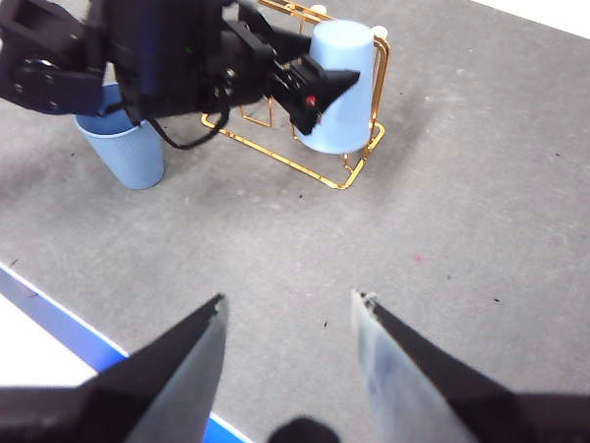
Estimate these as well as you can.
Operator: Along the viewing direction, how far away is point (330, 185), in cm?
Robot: ~54.8 centimeters.
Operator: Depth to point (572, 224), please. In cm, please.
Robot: ~52.1 centimeters.
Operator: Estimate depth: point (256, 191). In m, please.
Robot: ~0.544 meters.
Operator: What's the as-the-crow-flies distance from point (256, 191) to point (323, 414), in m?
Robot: ~0.264 meters.
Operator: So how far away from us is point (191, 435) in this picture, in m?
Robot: ~0.099 meters.
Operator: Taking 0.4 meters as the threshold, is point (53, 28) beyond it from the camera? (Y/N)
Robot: N.
